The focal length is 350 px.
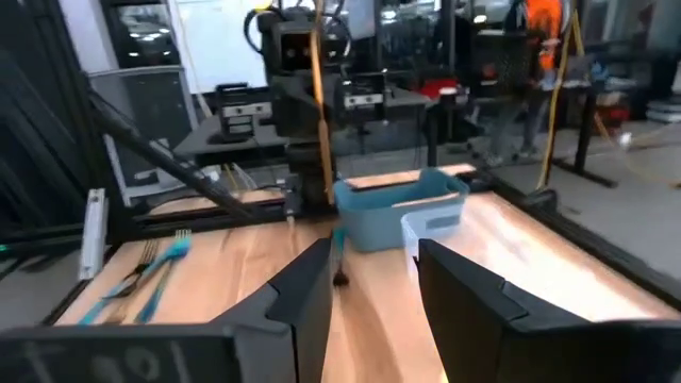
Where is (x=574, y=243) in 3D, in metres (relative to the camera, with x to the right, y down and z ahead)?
(0.347, 0.080, 0.523)

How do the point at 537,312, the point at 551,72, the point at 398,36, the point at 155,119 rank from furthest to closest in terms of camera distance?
1. the point at 398,36
2. the point at 551,72
3. the point at 155,119
4. the point at 537,312

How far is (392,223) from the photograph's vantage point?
51.4cm

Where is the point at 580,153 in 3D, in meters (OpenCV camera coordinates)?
(2.053, -0.325, 3.008)

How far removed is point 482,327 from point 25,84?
9.978 feet

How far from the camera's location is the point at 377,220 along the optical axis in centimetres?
51.0

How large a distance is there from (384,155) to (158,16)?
99.43 inches

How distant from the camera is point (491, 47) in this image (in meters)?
2.067

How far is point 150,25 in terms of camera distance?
3142 millimetres

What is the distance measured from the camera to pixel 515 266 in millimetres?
482

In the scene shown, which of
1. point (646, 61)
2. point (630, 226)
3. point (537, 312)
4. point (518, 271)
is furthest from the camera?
point (646, 61)

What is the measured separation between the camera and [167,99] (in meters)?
1.808

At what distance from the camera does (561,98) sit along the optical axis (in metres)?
2.411

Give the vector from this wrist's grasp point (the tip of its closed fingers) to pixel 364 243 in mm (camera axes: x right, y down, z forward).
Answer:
(16, 62, 424)

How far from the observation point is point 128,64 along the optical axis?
3.214 m

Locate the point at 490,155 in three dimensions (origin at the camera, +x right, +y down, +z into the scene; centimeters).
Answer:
(139.8, -34.1, 336.7)

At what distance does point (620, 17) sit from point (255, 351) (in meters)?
5.257

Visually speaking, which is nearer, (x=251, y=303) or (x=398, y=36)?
(x=251, y=303)

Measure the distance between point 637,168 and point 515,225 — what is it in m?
3.361

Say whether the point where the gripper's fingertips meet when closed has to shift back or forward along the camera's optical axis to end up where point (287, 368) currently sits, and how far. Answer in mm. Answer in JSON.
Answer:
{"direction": "back", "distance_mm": 55}

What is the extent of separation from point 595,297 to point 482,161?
3130mm

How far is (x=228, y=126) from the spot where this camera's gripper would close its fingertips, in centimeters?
33.0

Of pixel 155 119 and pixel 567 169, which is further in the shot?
pixel 567 169

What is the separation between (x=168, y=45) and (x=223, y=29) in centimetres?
63.7

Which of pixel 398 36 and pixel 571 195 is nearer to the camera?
pixel 571 195

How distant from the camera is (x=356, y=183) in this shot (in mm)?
805

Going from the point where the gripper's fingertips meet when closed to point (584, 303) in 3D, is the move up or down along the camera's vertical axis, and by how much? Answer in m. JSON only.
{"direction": "down", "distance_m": 0.116}
